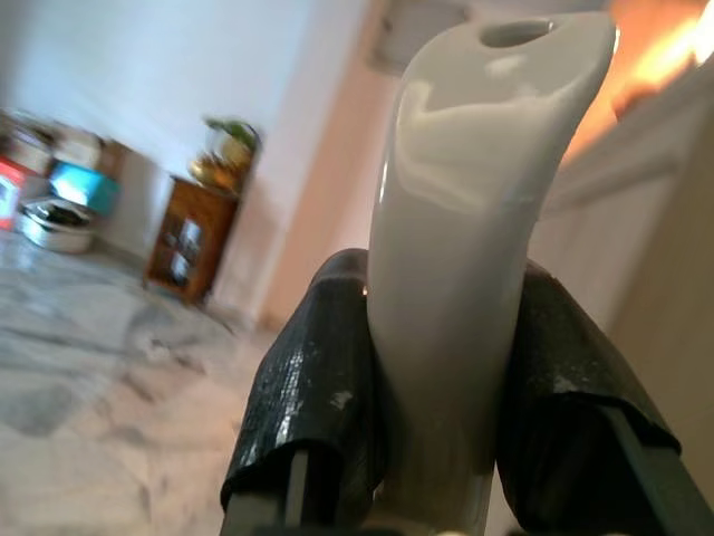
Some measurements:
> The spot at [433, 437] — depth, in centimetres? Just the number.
6.5
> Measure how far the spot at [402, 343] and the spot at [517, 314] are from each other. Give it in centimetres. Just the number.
1.6
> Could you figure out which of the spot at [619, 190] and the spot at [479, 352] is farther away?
spot at [619, 190]
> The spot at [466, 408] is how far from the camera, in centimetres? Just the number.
6.4
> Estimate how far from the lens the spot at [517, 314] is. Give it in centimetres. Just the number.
6.2
